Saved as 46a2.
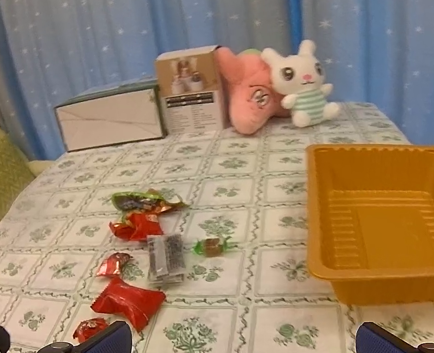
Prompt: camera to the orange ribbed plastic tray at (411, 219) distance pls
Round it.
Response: Approximately 16 inches

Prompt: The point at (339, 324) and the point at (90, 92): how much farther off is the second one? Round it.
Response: Approximately 23 inches

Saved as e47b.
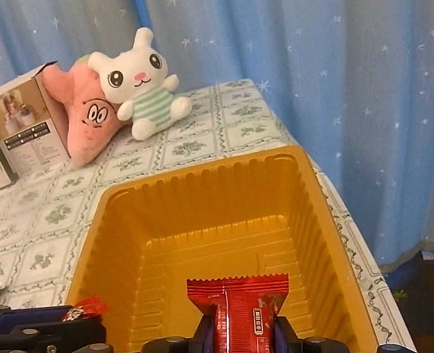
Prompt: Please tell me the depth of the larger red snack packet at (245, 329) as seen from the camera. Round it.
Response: Approximately 5 inches

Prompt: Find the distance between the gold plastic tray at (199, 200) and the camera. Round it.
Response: Approximately 14 inches

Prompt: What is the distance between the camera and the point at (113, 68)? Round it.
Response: Approximately 22 inches

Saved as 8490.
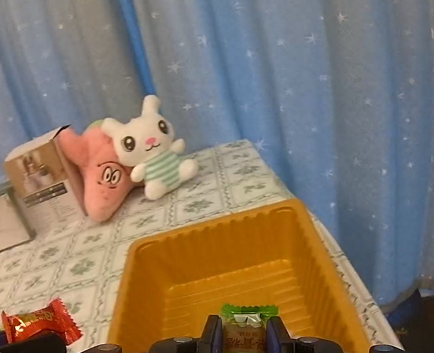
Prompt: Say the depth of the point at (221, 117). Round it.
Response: Approximately 33 inches

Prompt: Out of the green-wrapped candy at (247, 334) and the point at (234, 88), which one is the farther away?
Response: The point at (234, 88)

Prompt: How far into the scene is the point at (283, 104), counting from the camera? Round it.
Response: Approximately 34 inches

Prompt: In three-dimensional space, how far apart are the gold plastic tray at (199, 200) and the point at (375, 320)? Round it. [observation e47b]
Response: Approximately 8 inches

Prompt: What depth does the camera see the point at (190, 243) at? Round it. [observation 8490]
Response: Approximately 16 inches

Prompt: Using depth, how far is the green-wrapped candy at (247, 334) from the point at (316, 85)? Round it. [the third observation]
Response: Approximately 31 inches

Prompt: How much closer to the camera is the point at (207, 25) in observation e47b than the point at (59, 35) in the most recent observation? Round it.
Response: 5 inches

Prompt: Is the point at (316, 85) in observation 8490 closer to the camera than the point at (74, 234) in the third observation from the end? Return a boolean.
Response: False

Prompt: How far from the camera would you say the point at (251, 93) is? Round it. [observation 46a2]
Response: Approximately 29 inches

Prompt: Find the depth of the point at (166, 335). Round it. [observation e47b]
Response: Approximately 11 inches

